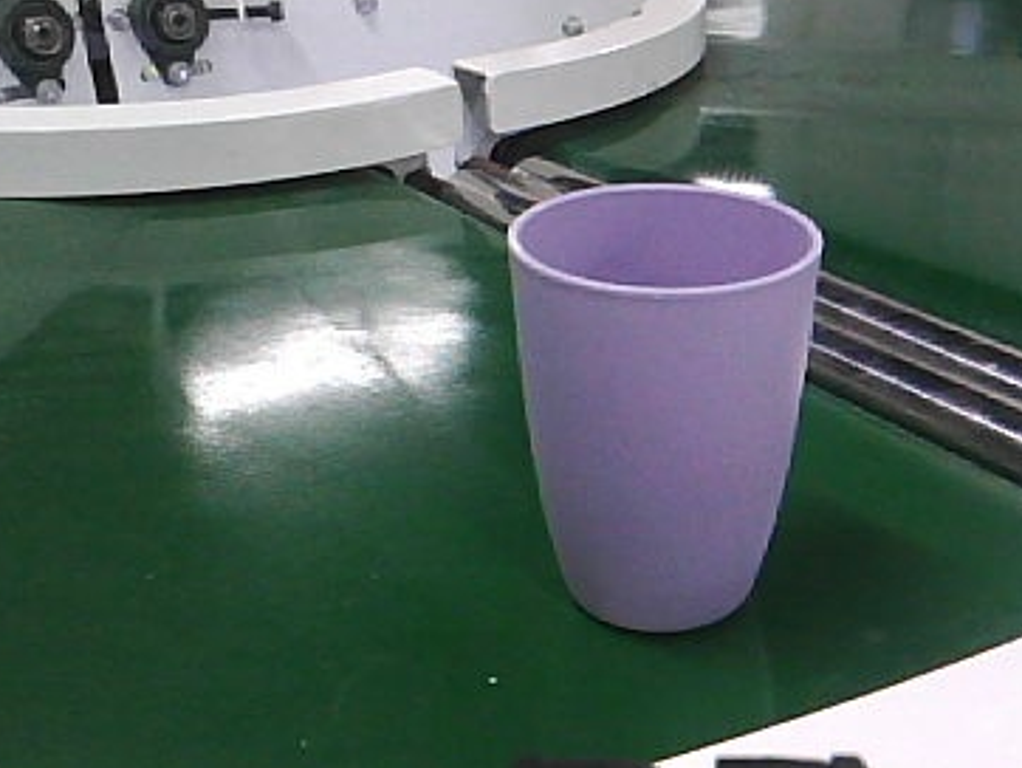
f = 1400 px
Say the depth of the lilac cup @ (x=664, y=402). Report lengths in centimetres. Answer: 32.5
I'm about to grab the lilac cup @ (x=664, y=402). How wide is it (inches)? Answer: 2.7
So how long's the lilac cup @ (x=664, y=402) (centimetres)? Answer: 12.0
